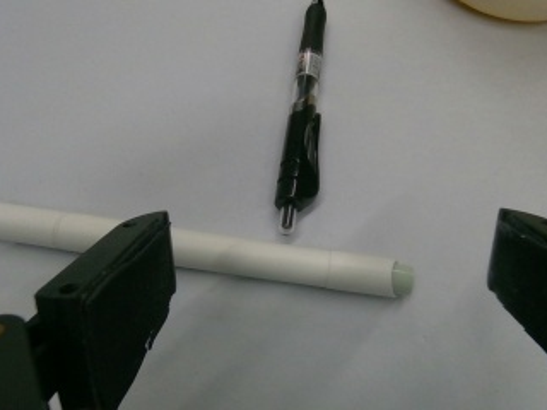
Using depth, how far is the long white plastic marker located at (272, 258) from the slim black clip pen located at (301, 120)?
Around 62 mm
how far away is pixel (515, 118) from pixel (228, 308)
Around 158 mm
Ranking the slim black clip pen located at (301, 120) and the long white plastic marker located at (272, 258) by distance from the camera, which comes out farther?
The slim black clip pen
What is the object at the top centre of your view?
It is a black pen with a clear section and a clip.
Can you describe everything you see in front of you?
A pale, plain surface holds a black click pen and a long white stick-like object with a pale green end. Two dark gripper fingers reach in from the left and right sides. Part of a cream-coloured rounded object shows in the top right corner.
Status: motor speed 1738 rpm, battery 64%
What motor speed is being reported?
1738 rpm
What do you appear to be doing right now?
I seem to be lining up my open gripper to pick something up from the table.
